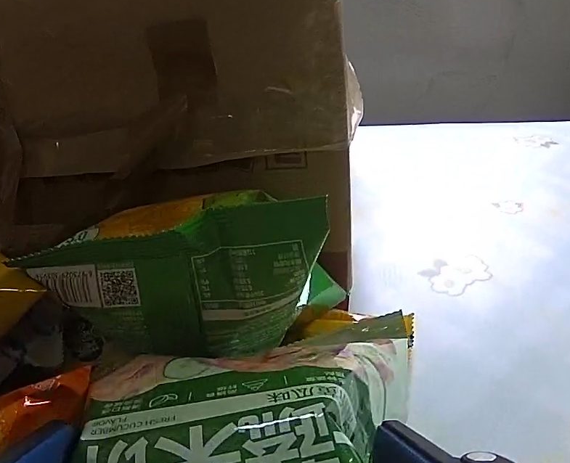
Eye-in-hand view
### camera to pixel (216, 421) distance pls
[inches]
4.7 in from the camera.

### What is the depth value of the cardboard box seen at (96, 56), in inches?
The depth is 9.4 in.

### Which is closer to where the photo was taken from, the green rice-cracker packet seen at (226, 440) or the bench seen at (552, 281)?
I'd say the green rice-cracker packet.

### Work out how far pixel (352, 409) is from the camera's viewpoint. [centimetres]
The depth is 12.5 cm.

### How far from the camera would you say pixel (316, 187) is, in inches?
Close to 10.8 in.

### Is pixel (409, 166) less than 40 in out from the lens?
yes

